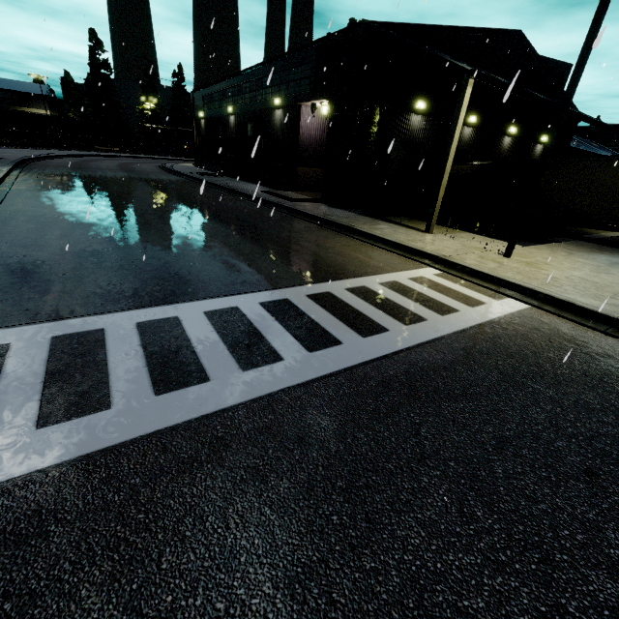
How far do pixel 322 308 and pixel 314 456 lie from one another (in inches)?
133

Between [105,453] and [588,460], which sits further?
[588,460]

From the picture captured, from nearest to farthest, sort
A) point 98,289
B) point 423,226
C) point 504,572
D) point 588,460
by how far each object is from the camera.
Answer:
1. point 504,572
2. point 588,460
3. point 98,289
4. point 423,226

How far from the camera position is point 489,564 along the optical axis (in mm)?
2322

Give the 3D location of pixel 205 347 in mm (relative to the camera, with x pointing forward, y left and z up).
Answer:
(4480, 1505, -553)

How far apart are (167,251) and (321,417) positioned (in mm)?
6726

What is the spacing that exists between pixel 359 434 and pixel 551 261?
10.7 metres

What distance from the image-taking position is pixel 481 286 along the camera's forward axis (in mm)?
8109

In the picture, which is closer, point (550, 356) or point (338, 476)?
point (338, 476)

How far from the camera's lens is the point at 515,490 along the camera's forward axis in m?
2.89

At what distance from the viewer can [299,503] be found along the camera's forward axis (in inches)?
102

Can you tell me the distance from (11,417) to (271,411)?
2582 mm

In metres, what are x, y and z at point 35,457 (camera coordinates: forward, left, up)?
(2.73, 2.42, -1.31)

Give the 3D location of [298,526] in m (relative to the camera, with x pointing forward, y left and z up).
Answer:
(2.43, 0.09, -1.71)

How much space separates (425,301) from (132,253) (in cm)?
721

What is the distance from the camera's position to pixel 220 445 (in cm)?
303

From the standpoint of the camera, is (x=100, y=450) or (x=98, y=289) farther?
(x=98, y=289)

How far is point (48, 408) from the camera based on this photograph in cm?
323

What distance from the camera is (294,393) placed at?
12.5ft

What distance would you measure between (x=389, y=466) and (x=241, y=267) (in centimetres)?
588

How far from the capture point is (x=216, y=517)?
2432 mm

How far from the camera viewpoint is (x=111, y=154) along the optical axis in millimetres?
46688

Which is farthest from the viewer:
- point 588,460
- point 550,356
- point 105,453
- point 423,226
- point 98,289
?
point 423,226
